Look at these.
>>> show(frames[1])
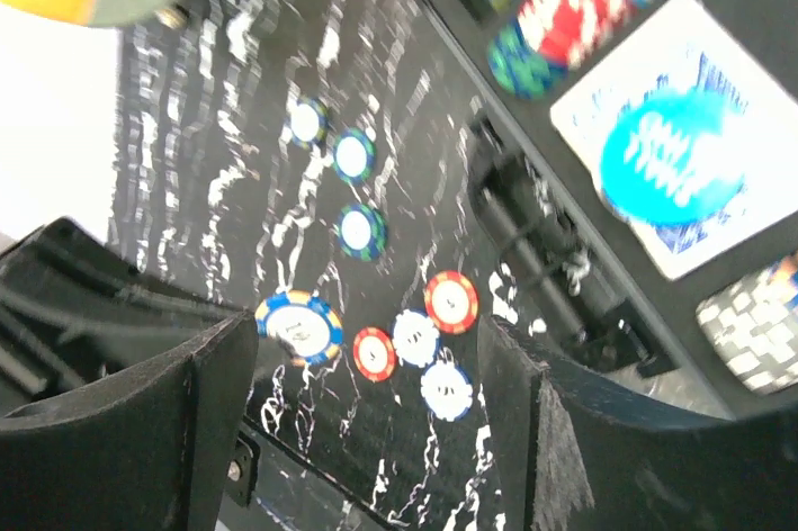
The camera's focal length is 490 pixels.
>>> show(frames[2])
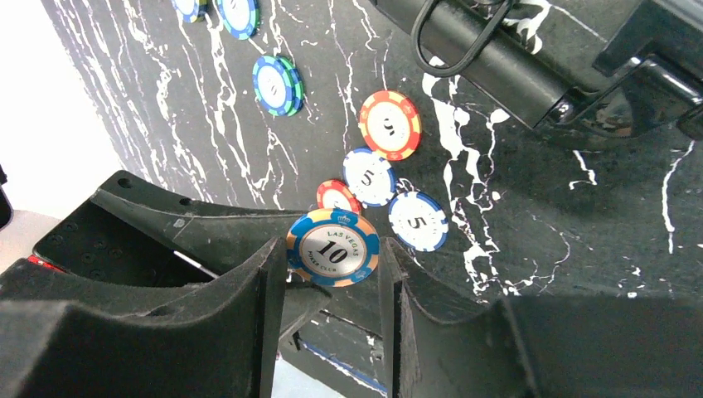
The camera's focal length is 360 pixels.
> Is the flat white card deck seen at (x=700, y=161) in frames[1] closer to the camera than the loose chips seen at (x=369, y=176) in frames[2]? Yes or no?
Yes
